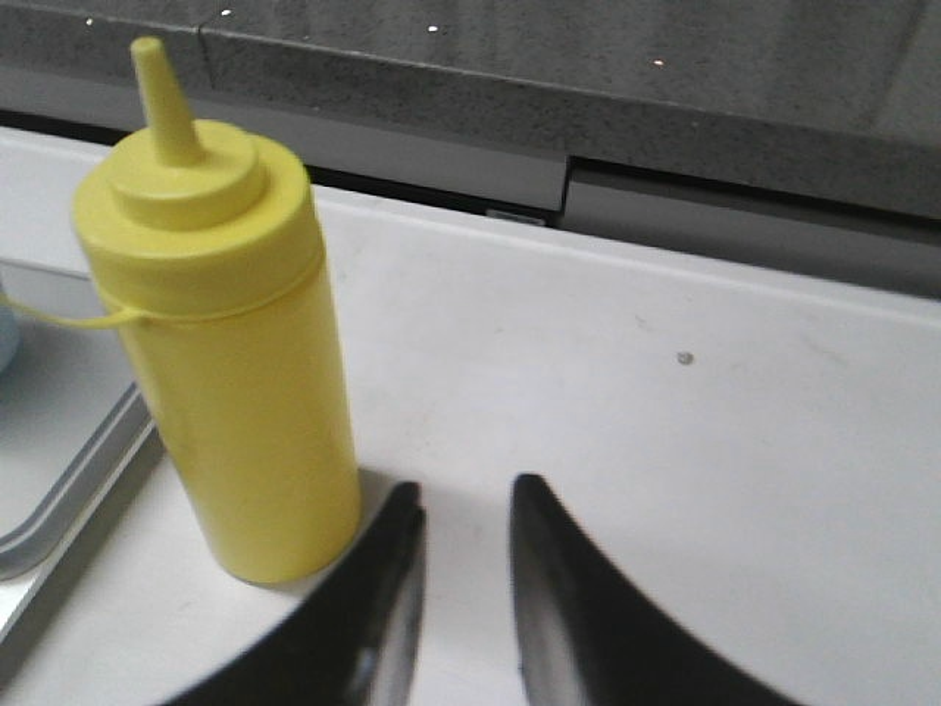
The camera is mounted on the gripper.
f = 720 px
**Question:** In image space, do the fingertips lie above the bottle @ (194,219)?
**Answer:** No.

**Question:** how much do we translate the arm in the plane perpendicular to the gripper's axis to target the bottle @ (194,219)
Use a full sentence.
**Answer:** Centering the claw on the bottle @ (194,219) means moving it 6.8 centimeters left and 3.6 centimeters up.

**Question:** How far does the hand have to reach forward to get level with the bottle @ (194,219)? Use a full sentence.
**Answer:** Along where the gripper points, the separation between its tips and the bottle @ (194,219) is 7.4 centimeters.

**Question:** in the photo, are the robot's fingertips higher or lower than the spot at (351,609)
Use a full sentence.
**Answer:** The robot's fingertips are higher in the photo.

